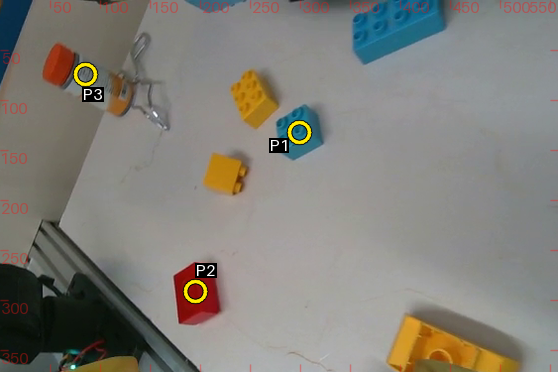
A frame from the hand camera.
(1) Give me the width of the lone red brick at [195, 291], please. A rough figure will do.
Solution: ~4 centimetres
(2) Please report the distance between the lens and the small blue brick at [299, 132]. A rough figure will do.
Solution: ~31 centimetres
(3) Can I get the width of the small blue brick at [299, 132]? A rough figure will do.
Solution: ~4 centimetres
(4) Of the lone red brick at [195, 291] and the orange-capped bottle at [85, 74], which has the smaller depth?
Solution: the lone red brick
